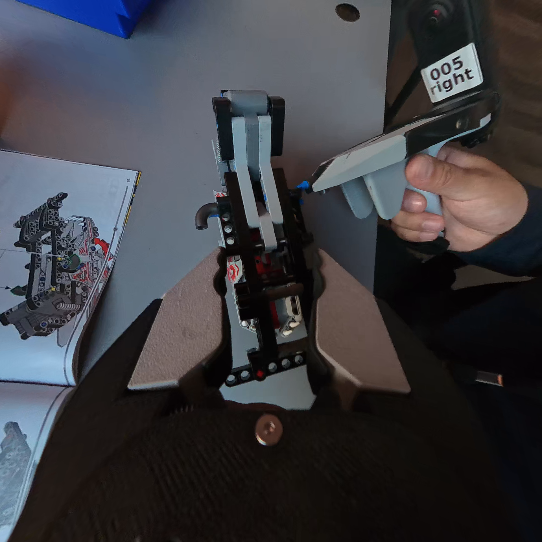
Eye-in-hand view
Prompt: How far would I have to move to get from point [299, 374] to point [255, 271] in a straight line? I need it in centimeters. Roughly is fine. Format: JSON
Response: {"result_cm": 11}

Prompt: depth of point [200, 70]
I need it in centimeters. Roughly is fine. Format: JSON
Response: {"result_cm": 26}

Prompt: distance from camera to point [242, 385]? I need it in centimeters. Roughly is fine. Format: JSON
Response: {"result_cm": 19}

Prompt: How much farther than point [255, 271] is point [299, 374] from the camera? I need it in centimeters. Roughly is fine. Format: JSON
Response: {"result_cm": 6}

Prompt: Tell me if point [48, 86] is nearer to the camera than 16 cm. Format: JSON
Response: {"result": false}

